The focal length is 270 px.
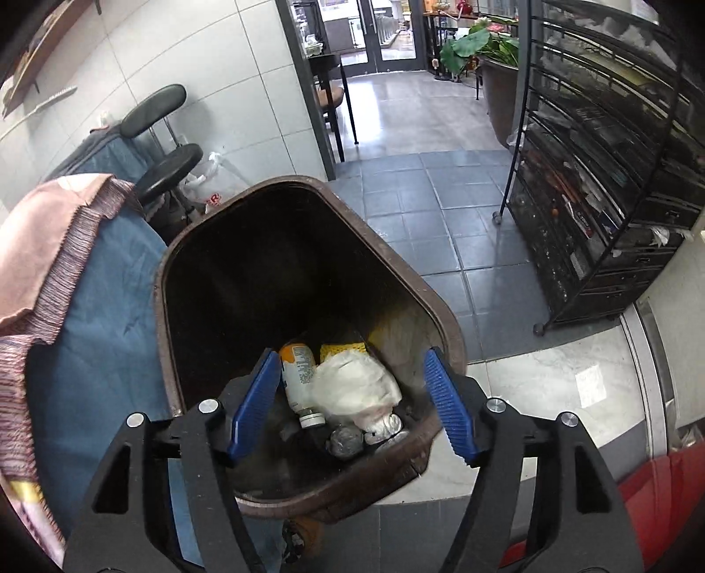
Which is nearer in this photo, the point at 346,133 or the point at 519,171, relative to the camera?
the point at 519,171

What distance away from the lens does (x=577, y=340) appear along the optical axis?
58.3 cm

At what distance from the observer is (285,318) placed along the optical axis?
45.6cm

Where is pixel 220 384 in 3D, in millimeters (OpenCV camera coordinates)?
(-146, 109, 260)

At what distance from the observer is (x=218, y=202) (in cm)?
95.8

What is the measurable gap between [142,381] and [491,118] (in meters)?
2.02

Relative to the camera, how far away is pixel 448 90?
2.25 meters

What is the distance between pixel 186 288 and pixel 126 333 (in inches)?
3.59

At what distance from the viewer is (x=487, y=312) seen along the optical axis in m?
0.70

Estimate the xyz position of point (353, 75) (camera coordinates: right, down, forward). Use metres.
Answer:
(-0.001, -3.021, 3.038)

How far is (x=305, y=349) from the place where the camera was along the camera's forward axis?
0.44 m

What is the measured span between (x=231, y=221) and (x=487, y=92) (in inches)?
69.02

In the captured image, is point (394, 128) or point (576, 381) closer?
point (576, 381)

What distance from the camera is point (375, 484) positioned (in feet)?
0.40

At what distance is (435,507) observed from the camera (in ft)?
1.48

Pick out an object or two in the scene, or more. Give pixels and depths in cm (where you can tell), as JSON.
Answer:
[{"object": "orange-and-white bottle", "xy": [300, 375], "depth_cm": 40.8}, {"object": "black wire rack", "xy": [617, 176]}, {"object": "brown trash bin", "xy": [441, 318], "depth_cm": 16.6}, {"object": "black stool", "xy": [168, 163], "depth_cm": 71.6}, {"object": "crumpled white paper wad", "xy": [353, 384], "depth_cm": 37.8}]

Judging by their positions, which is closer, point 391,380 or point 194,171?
point 391,380

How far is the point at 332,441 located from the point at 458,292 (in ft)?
1.86
